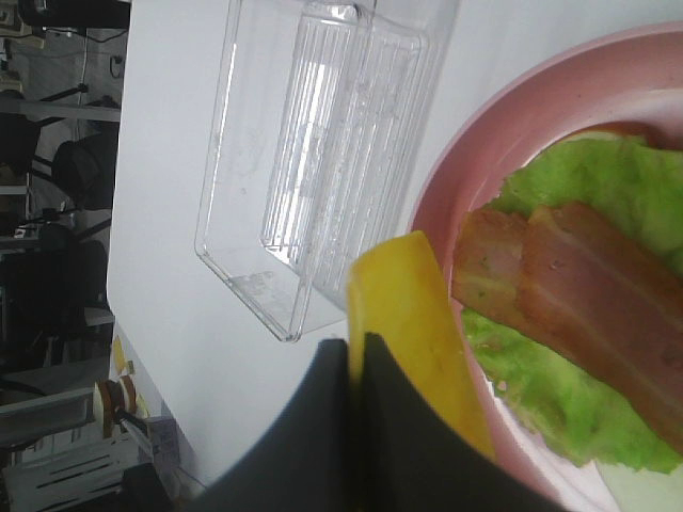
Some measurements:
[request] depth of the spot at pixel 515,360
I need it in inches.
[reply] That's 8.4 inches.
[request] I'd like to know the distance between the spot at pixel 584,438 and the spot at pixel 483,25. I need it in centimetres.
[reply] About 18.5 centimetres.
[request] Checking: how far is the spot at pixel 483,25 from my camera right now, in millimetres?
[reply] That's 255 millimetres.
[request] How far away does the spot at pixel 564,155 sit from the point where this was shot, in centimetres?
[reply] Depth: 19.2 centimetres.
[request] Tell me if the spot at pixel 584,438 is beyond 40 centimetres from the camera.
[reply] no
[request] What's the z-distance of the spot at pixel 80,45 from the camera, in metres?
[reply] It's 3.109 metres away.
